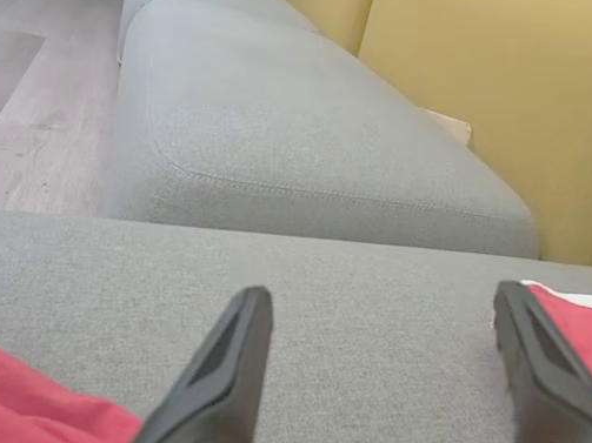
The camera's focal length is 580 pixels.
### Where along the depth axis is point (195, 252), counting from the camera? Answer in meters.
About 0.413 m.

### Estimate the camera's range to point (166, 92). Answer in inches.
About 33.2 in.

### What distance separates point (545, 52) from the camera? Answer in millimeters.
About 905 mm.

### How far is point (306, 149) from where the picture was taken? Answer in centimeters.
About 72.7 cm.

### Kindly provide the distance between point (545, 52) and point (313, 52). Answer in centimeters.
About 54.1 cm.

